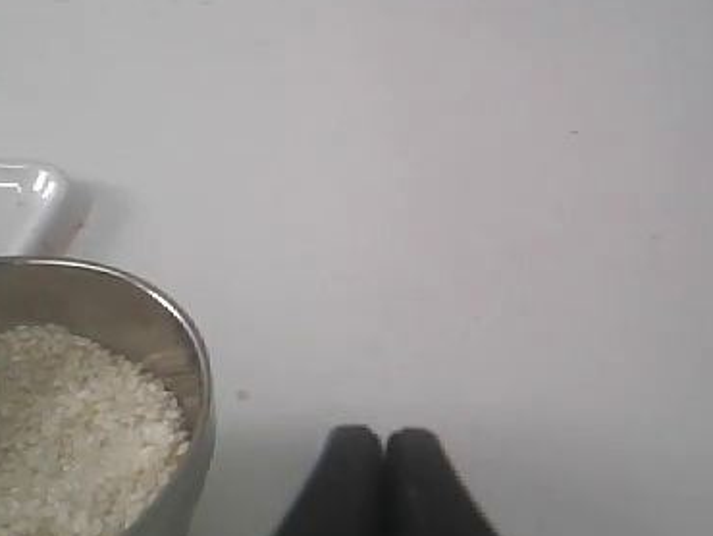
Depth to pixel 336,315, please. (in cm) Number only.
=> 40.8
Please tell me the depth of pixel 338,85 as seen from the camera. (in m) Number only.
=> 0.581
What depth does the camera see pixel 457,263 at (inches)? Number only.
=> 17.3
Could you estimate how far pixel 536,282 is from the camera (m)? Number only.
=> 0.427
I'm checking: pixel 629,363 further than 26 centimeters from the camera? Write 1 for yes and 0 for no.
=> 1
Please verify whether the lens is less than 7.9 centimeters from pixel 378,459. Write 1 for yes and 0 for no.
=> 0
